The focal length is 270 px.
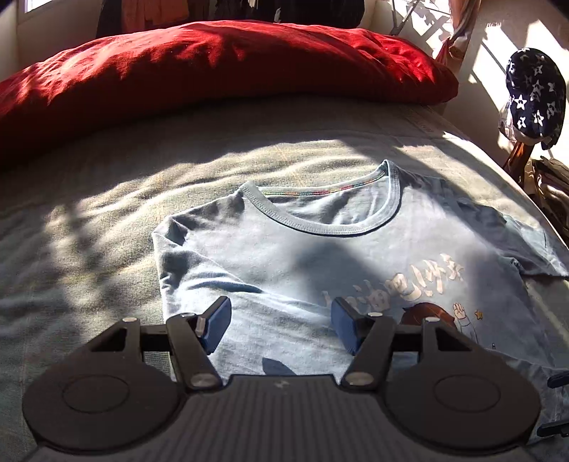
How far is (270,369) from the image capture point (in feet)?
0.53

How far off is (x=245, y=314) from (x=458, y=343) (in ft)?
0.49

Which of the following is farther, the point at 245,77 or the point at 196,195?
the point at 245,77

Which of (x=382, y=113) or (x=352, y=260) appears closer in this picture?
(x=352, y=260)

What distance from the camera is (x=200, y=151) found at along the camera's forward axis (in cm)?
33.3

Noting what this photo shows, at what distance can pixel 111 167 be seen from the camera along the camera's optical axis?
0.989 ft

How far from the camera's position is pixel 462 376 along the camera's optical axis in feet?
0.16

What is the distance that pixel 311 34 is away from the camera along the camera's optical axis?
0.50 m

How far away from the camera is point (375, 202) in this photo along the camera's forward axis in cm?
28.7

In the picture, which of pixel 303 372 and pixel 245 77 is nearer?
pixel 303 372

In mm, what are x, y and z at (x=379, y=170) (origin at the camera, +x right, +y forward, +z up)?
(131, 327, 93)

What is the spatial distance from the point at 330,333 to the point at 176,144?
0.32 metres

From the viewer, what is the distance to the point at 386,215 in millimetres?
272

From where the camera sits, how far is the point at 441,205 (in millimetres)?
304

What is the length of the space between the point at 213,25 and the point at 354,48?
1.195 feet

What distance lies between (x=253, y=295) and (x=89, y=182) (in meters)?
0.28

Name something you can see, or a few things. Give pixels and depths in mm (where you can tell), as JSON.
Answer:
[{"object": "dark star-patterned cloth", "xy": [535, 92]}, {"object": "grey bedspread", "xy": [106, 213], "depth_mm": 248}, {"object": "red duvet", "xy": [213, 67], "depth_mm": 372}, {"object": "shirt", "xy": [320, 256], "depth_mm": 230}]

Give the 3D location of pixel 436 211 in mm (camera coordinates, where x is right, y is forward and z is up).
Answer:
(194, 291, 36)
